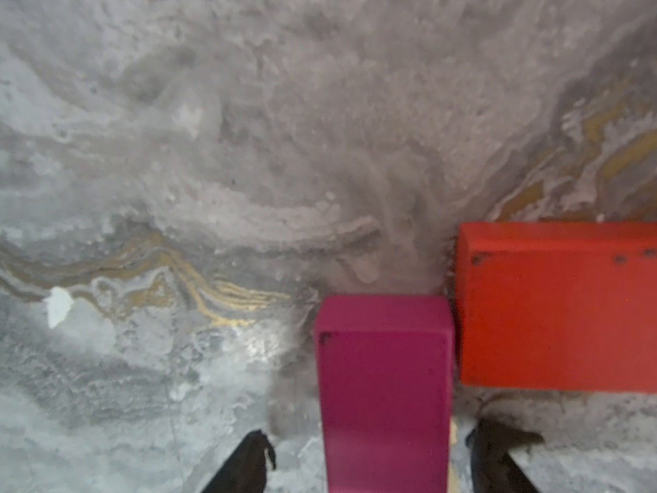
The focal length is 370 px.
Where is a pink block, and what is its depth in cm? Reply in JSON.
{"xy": [383, 336], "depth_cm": 7.2}
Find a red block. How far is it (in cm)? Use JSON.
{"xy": [618, 307], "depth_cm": 6.5}
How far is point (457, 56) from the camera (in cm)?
6.9
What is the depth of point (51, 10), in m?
0.074
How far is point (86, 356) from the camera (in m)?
0.100
